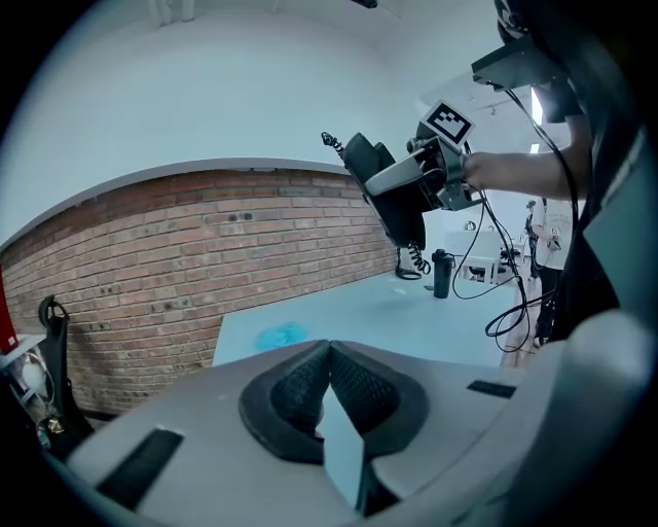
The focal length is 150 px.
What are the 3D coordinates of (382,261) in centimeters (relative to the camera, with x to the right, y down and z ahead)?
(39.1, -0.4, 109.1)

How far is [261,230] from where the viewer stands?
2.281 feet

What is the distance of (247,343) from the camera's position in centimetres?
42.5

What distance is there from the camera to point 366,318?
539mm

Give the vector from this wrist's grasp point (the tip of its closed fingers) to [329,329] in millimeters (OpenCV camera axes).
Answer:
(-6, 170, 380)

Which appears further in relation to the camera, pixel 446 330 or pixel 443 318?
pixel 443 318

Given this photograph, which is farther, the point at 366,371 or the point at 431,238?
the point at 431,238

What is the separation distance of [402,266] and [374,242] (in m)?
0.349

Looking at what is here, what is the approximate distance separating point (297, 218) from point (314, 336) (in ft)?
1.854

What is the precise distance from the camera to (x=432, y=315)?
487 millimetres

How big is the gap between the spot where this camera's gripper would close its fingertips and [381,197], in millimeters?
190

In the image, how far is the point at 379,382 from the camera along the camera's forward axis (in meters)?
0.061

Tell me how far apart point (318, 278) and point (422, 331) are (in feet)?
1.889

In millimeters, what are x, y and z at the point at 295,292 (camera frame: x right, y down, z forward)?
(-176, 160, 800)

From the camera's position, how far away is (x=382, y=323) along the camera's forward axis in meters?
0.490

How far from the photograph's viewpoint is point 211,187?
563 mm

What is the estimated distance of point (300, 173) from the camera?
29.68 inches

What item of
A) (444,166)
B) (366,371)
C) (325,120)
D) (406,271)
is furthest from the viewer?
(406,271)

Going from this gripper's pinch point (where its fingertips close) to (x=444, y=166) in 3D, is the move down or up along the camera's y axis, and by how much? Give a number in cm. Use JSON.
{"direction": "up", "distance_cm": 17.8}

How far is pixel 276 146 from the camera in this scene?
55.5cm

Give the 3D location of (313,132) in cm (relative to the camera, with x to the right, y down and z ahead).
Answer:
(-7.6, -62.6, 61.8)

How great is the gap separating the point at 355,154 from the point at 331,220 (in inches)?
26.34

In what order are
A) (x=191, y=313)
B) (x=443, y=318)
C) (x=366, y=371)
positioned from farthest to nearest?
(x=191, y=313) > (x=443, y=318) > (x=366, y=371)

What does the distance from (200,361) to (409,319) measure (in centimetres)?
98.3

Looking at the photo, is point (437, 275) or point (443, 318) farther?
point (437, 275)

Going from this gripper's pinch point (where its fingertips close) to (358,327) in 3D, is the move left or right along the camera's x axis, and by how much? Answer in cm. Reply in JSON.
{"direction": "right", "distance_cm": 8.8}

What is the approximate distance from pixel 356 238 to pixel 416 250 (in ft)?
2.464
